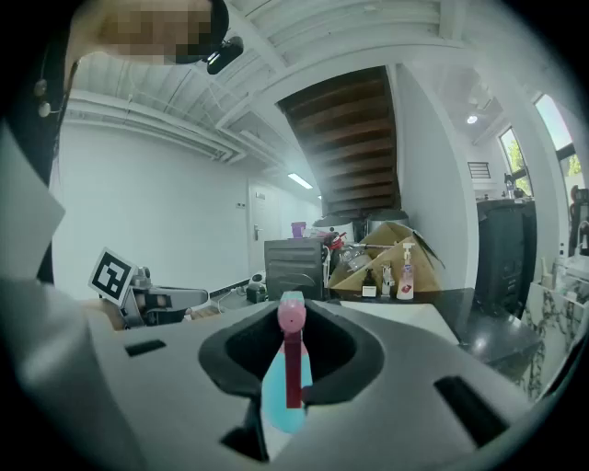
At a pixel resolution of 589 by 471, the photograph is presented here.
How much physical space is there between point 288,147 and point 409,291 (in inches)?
103.27

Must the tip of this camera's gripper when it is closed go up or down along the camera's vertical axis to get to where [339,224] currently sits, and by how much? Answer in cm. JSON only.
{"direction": "up", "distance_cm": 15.4}

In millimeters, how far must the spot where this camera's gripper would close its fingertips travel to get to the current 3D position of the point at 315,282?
880

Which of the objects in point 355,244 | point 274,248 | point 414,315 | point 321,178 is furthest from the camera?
point 321,178

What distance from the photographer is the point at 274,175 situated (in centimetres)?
302.2

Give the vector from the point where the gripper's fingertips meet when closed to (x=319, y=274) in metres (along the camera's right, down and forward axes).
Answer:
(0.175, 0.230, 0.800)

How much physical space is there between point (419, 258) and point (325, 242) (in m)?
0.564

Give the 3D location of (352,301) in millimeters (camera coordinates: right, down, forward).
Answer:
(269, 318, 577)

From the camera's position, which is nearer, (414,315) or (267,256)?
(414,315)

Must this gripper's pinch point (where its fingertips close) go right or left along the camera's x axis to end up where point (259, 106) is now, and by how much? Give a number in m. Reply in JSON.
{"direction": "left", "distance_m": 0.388}

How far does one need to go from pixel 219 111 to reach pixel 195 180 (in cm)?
99.1

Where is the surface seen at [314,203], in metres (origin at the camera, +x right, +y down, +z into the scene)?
(0.722, -1.079, 5.061)

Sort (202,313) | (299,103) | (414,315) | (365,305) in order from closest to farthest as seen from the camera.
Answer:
1. (414,315)
2. (365,305)
3. (299,103)
4. (202,313)

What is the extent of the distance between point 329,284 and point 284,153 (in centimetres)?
240.7

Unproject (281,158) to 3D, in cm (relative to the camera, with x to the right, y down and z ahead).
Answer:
(-24.5, -132.9, 230.8)

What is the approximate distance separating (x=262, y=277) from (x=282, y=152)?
7.377ft

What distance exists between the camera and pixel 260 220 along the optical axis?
2.804 meters

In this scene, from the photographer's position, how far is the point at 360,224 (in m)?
2.353

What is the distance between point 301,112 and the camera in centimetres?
138.1

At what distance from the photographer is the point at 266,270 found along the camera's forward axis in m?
1.130

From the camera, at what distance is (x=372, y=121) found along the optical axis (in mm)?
1283

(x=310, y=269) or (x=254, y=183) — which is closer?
(x=310, y=269)

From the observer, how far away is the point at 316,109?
1338 mm

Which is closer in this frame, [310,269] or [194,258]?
[310,269]

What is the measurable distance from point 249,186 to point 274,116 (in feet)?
4.710

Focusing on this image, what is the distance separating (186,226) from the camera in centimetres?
157.6

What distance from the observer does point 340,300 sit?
60.0cm
